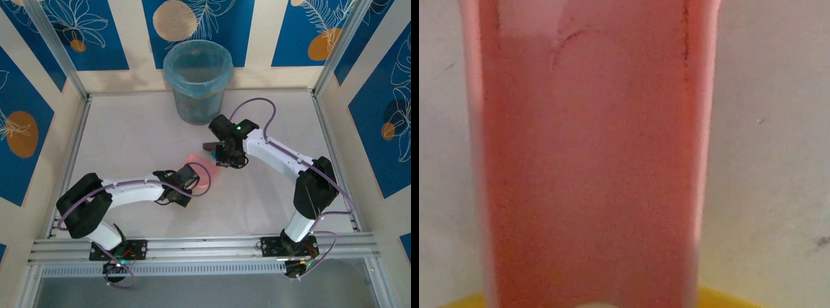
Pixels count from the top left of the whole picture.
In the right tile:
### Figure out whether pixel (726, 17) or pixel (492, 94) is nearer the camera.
Pixel (492, 94)

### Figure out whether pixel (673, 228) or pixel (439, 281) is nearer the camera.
Pixel (673, 228)

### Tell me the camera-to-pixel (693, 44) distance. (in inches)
2.4 in

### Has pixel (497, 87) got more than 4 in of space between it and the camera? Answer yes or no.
No

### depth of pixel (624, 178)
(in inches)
2.7 in

